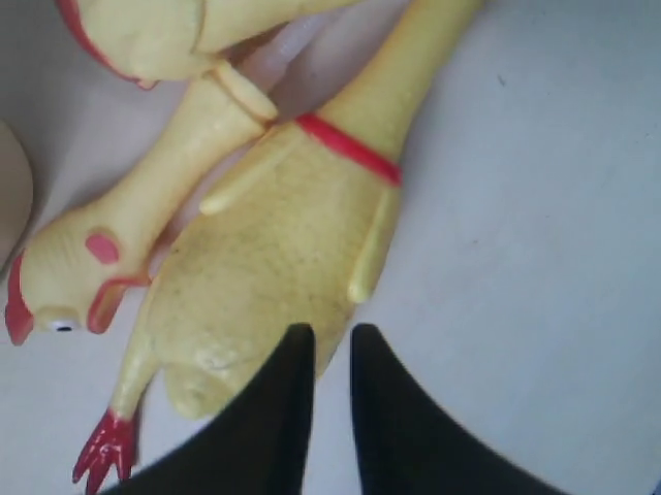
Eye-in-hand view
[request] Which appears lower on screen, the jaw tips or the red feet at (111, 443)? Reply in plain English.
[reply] The red feet at (111, 443) is lower in the picture.
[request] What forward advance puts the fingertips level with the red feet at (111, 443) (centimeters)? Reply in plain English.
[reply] The forward offset of the red feet at (111, 443) from the gripper's fingertips along the gripper's pointing direction is 10.2 centimetres.
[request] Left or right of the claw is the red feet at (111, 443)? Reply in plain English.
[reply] For alignment with the red feet at (111, 443), the direction of travel is left.
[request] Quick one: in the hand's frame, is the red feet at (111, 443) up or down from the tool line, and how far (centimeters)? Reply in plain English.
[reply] Aligning the fingers with the red feet at (111, 443), as seen in the wrist camera, takes a vertical move of 12.2 centimetres down.
